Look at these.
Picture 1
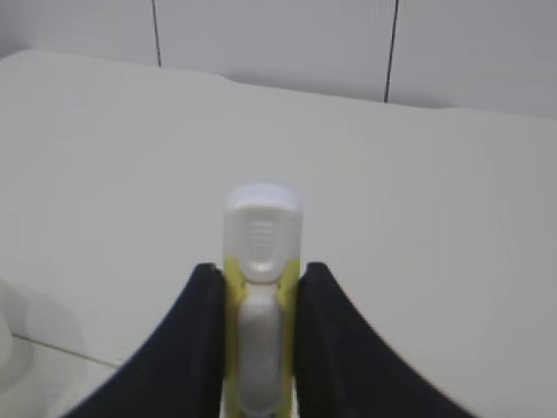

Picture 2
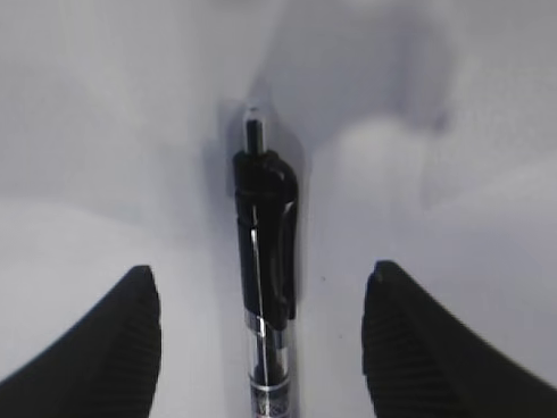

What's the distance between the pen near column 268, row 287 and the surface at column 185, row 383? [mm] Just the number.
50

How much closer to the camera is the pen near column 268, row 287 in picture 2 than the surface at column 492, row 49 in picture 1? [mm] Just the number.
652

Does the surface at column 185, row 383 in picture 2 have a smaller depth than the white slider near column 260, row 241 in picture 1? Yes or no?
No

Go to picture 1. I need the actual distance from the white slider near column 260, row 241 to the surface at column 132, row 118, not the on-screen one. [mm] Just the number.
749

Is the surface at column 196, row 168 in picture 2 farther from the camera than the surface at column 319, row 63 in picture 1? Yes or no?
No

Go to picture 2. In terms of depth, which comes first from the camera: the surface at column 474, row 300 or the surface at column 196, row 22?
surface at column 196, row 22

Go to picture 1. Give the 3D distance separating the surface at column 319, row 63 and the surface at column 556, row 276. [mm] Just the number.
503

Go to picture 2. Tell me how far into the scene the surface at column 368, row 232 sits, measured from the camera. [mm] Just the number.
150

